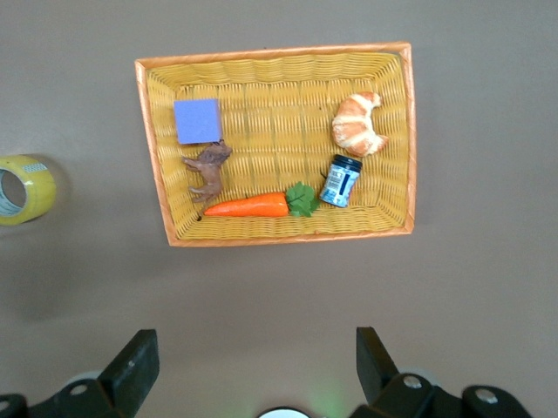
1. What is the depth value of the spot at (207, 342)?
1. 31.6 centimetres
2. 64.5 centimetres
2
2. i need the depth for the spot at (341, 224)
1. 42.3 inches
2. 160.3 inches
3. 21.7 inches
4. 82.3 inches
3
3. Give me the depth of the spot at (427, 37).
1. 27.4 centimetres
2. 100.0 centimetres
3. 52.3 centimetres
3
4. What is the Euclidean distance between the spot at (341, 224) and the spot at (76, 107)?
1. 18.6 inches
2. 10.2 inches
1
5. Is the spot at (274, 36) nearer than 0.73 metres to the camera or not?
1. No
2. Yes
2
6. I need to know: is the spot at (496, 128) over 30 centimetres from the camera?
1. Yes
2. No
1
